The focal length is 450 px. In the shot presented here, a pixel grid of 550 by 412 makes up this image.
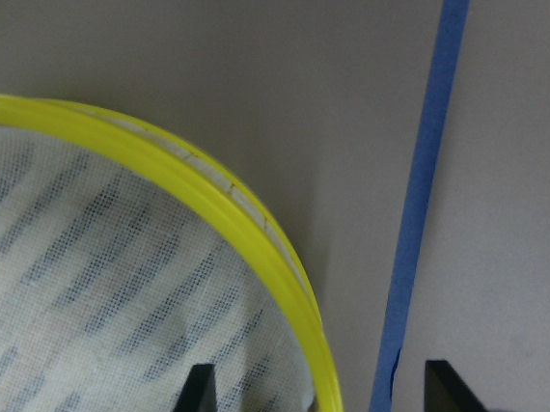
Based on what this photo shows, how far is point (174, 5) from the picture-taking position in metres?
0.167

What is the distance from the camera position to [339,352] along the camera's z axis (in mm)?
191

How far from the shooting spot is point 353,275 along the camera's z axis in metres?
0.185

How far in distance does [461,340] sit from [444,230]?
0.166 feet

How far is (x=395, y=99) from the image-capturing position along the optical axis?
0.568ft

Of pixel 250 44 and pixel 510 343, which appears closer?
pixel 250 44

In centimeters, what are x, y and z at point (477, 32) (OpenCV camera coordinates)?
(7.7, -6.6, 16.9)

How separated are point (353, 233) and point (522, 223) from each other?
2.78 inches

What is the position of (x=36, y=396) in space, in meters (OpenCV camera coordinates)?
(-0.089, 0.071, 0.167)

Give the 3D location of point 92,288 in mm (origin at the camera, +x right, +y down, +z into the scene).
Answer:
(-65, 30, 160)

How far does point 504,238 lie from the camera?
7.20 inches

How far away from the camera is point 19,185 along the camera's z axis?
0.153 metres

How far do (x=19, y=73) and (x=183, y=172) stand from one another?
0.323 feet

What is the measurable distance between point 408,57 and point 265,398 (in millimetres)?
140

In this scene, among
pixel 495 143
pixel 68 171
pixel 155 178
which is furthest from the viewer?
pixel 495 143

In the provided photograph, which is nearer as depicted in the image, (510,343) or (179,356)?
(179,356)

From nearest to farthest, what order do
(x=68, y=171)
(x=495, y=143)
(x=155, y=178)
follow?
(x=155, y=178)
(x=68, y=171)
(x=495, y=143)

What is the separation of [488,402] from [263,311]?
0.388 ft

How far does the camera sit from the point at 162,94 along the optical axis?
0.566ft

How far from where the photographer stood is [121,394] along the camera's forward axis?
0.549ft

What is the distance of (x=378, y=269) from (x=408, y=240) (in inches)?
0.68

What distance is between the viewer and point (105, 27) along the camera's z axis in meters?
0.168

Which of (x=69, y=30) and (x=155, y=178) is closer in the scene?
(x=155, y=178)
